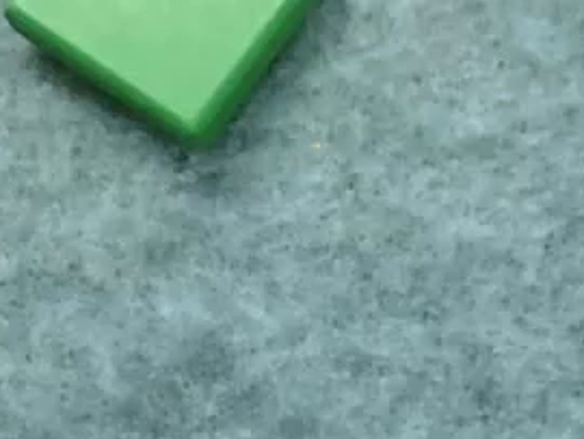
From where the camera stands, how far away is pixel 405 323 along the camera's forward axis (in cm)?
13.9

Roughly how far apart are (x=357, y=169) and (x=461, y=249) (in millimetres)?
19

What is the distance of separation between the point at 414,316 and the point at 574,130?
36 millimetres

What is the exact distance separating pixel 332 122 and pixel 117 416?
2.11 inches

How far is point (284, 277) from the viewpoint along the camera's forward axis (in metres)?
0.142

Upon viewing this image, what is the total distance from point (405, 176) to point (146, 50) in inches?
1.63

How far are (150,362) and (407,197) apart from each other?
45 millimetres

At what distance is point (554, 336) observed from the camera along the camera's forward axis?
0.452 ft

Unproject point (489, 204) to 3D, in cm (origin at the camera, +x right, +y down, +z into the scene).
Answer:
(2.9, -0.2, 14.3)

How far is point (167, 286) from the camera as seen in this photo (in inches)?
5.60

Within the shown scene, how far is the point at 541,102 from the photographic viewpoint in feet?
0.481

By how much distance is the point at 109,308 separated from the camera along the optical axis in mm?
142

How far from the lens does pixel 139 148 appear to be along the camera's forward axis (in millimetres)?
148

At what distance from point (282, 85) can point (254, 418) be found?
50 millimetres

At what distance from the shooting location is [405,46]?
0.150 metres

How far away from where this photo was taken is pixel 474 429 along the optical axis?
0.135 metres

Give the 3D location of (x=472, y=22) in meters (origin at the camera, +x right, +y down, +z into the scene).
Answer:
(0.027, -0.029, 0.150)

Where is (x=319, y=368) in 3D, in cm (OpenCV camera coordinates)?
(0.4, 2.1, 13.8)
